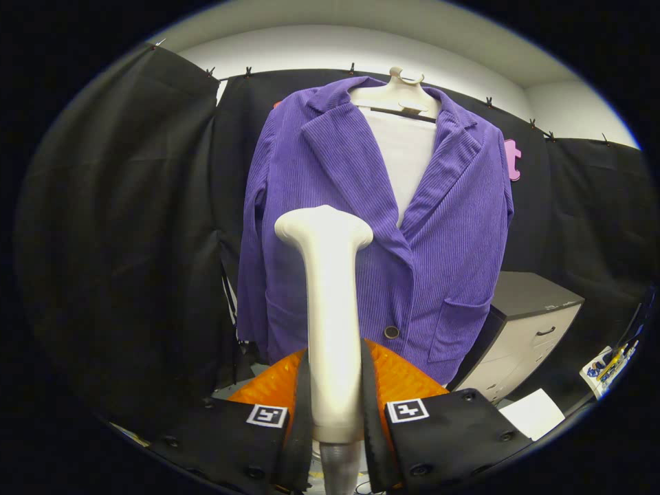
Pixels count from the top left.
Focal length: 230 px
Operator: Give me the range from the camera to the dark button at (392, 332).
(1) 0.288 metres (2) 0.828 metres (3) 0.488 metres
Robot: (1) 0.288 metres
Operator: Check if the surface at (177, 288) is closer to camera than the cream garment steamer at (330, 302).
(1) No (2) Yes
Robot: (1) No
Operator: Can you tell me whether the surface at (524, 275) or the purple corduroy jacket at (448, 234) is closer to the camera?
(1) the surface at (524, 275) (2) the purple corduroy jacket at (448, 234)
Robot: (2) the purple corduroy jacket at (448, 234)
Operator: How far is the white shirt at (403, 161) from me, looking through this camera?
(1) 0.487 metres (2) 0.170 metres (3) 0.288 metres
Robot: (3) 0.288 metres
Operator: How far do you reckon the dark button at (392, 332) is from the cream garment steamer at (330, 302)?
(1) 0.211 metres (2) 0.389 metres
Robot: (1) 0.211 metres
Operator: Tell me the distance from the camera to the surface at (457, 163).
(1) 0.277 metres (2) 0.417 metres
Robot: (1) 0.277 metres
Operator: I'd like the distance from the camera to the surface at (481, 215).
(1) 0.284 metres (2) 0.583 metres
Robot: (1) 0.284 metres
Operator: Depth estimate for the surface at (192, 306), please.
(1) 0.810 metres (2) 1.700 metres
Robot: (1) 0.810 metres
